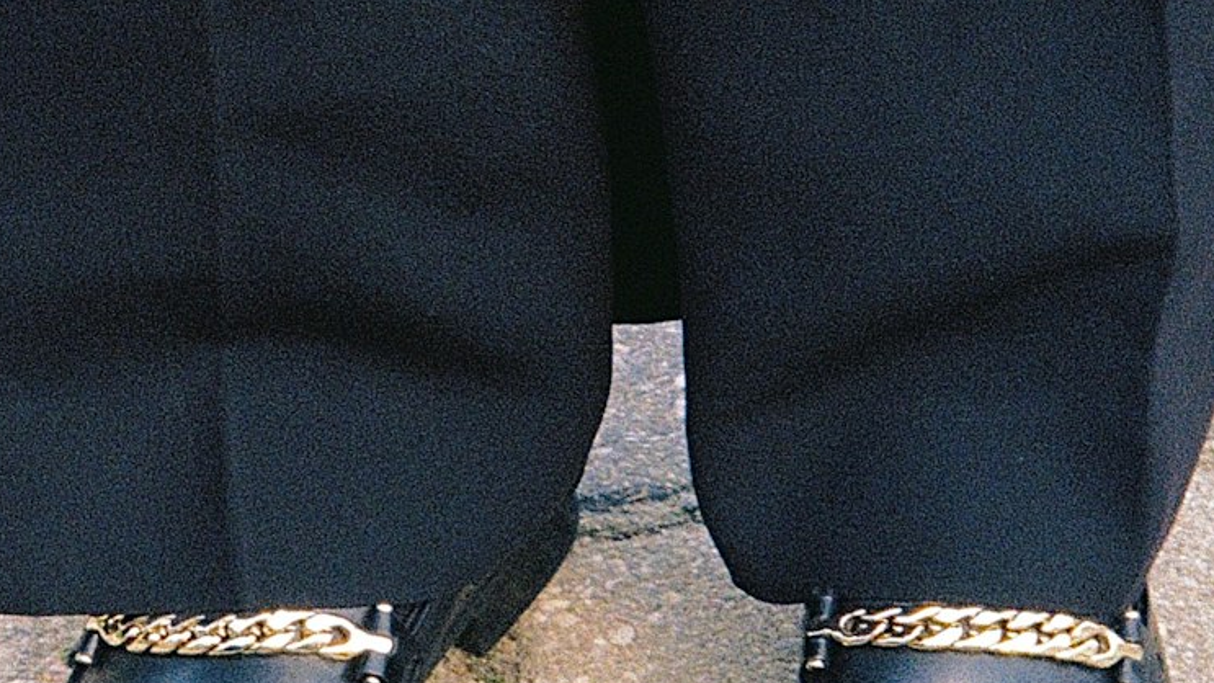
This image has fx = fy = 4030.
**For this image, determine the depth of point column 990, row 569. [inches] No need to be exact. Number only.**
39

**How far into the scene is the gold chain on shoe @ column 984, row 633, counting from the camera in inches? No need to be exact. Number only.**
39

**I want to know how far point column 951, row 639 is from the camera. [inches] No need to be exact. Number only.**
39

